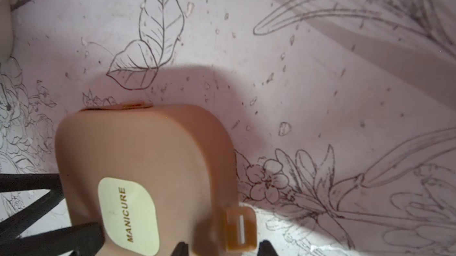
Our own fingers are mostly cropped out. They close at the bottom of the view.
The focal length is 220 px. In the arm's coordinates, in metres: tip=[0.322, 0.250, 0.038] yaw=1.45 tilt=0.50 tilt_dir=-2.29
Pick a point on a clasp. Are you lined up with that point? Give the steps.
Clasp: at (240, 227)
Spot straight below the gripper: (224, 254)
Error right in the image ~ 0.005 m
Error up in the image ~ 0.010 m
Image right, in the arm's axes = (cos(yaw), sin(yaw)) = (cos(1.45), sin(1.45)) = (0.121, 0.993)
Image up, in the arm's axes = (-sin(yaw), cos(yaw)) = (-0.993, 0.121)
Move = error right * image right + error up * image up = 0.005 * (0.121, 0.993) + 0.010 * (-0.993, 0.121) = (-0.009, 0.006) m
Goal = tip + move = (0.322, 0.250) + (-0.009, 0.006) = (0.313, 0.256) m
Distance to move = sqrt((-0.009)**2 + 0.006**2) = 0.011 m
Lined up (within 0.02 m)? 0.011 < 0.02, so yes
